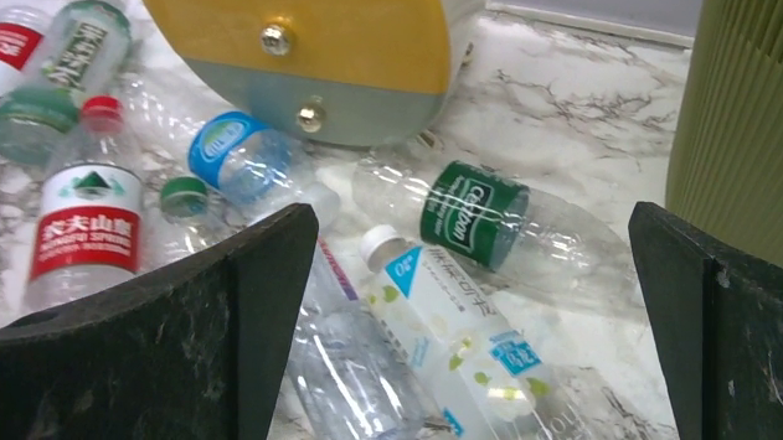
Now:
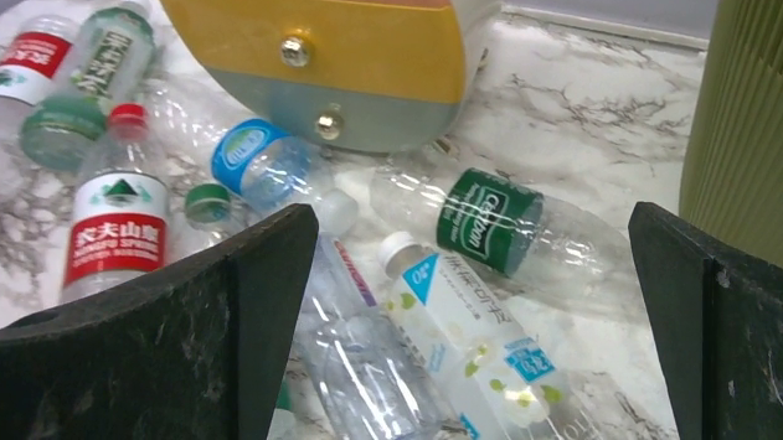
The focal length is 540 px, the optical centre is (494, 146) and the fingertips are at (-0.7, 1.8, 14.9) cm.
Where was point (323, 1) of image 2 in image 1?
out of view
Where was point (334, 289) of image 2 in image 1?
[315, 284]
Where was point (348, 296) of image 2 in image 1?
[328, 291]
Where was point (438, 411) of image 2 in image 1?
[421, 408]
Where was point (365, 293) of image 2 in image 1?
[346, 287]
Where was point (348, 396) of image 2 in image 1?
[327, 393]
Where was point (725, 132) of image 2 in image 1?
[712, 119]
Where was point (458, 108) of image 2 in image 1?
[443, 100]
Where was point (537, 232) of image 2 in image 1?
[523, 224]
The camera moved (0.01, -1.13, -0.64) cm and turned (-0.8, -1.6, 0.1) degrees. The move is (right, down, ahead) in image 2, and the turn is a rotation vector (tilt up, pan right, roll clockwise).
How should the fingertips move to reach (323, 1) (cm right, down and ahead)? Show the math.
Match in image 1: out of view, so can't triangulate
Estimated depth ~ 34.0 cm
Right of the camera = (x - centre x) * depth / focal length = (323 - 494) * 34.0 / 540 = -10.8 cm
Down from the camera = (y - centre y) * depth / focal length = (1 - 146) * 34.0 / 540 = -9.1 cm
From the fingertips = (right, down, depth) - fingertips = (-10.8, -9.1, 34.0) - (-0.7, 1.8, 14.9) = (-10.1, -10.9, 19.1) cm
Between the fingers? no
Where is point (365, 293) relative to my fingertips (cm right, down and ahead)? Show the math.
Match in image 1: (346, 287)
Lens distortion: small
Corrected for the turn = (346, 287) rotated by (0.8, 1.6, -0.1) degrees = (363, 278)
Disparity in y = 278 - 293 = -15 px
Pixels from centre = 278 - 146 = 132 px
Depth = (focal length * move down - pixels from centre * move ahead) / disparity = (540 * (-1.13) - 132 * (-0.64)) / (-15) = (-610.2 - (-84.48)) / (-15) = -525.72 / (-15) = 35.0 cm
Right of the camera = (x - centre x) * depth / focal length = (365 - 494) * 35.0 / 540 = -8.4 cm
Down from the camera = (y - centre y) * depth / focal length = (293 - 146) * 35.0 / 540 = 9.5 cm
From the fingertips = (right, down, depth) - fingertips = (-8.4, 9.5, 35.0) - (-0.7, 1.8, 14.9) = (-7.7, 7.7, 20.1) cm
Between the fingers? no
